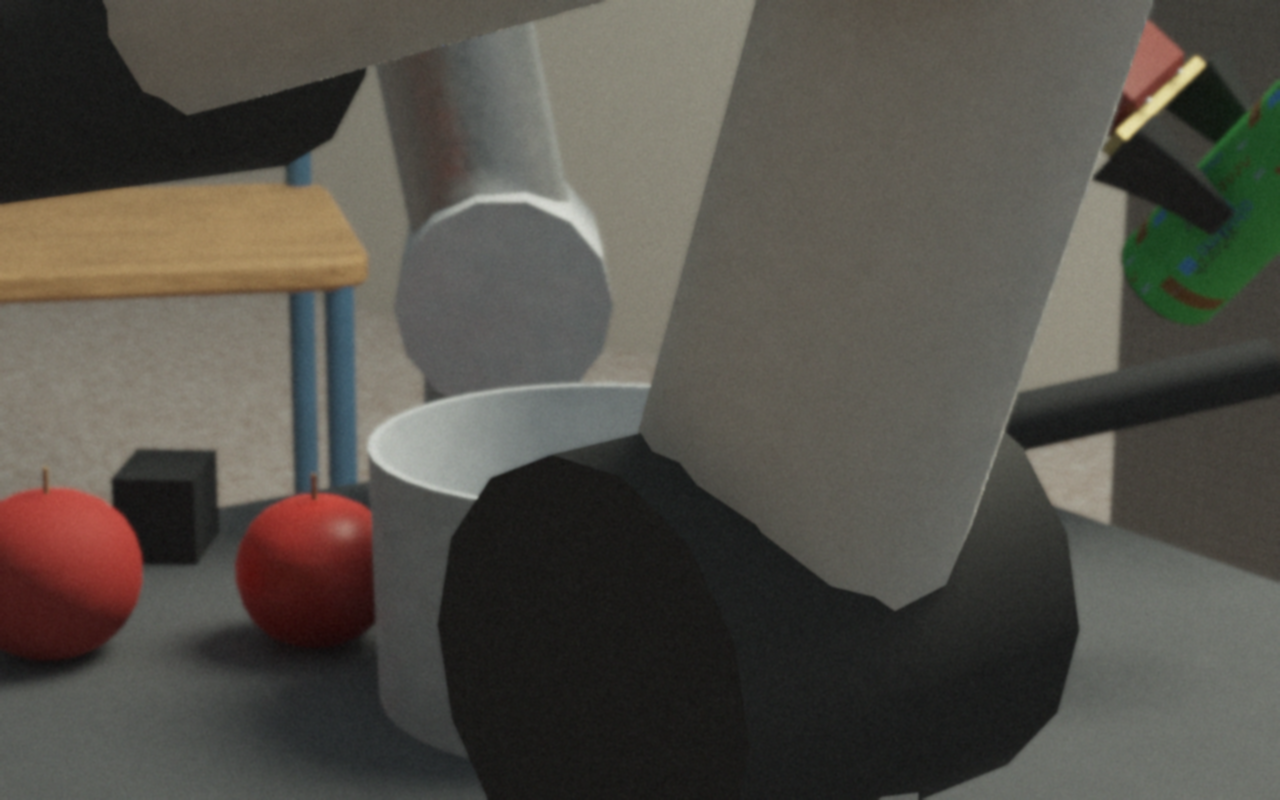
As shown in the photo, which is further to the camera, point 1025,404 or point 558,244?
point 558,244

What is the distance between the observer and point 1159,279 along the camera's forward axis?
122.0cm

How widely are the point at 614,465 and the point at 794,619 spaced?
50 mm

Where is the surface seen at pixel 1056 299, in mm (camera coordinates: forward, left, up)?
(3695, -569, 137)

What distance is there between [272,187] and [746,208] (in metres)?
2.326

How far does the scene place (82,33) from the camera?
596mm

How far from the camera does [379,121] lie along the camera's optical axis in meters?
4.265

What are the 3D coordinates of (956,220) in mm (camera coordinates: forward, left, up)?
(526, -62, 35)

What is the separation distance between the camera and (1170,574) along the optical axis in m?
1.134

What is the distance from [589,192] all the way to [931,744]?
3506 millimetres

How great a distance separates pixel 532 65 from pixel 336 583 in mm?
265

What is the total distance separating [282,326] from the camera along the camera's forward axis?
4.248 meters

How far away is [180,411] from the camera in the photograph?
12.265 ft

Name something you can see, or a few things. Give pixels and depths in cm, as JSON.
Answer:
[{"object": "block", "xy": [169, 503], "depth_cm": 113.2}]

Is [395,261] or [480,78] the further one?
[395,261]

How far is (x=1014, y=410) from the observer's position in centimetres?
98.7

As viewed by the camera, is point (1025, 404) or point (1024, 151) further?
point (1025, 404)

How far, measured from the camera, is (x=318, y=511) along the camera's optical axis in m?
1.024
